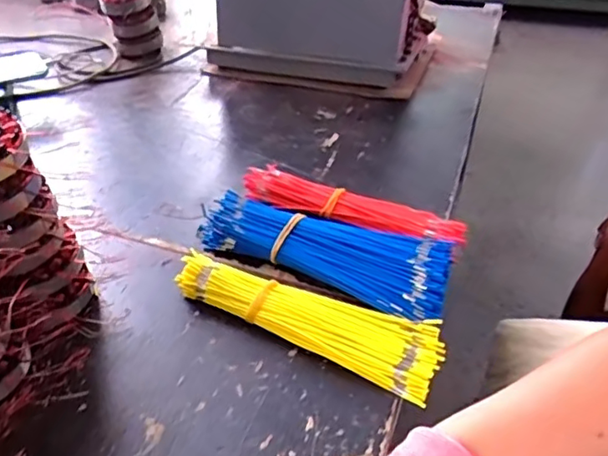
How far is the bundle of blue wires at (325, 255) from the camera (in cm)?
58.6
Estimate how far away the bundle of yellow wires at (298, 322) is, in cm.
52.2
